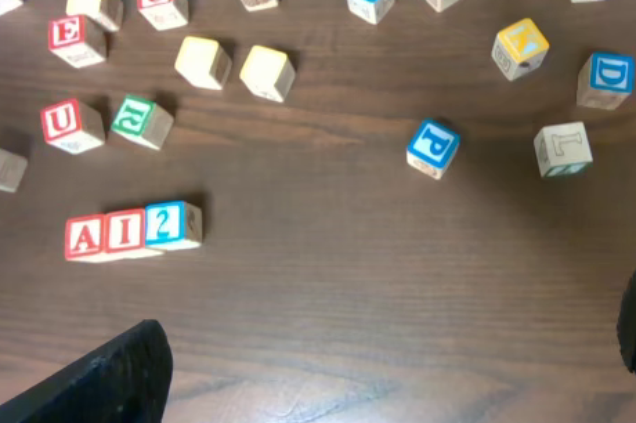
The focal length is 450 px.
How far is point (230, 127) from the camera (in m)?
0.373
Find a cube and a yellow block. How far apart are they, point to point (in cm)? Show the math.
Cube: at (562, 140), depth ≈ 31.9 cm
Yellow block: at (521, 38), depth ≈ 34.2 cm
Gap across the image ≈ 8.3 cm
Depth gap = 34.2 − 31.9 = 2.3 cm
Total distance = √(gap across the image² + depth gap²) = √(8.3² + 2.3²) = 8.6 cm
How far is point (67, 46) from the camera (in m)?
0.370
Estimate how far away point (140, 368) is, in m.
0.084
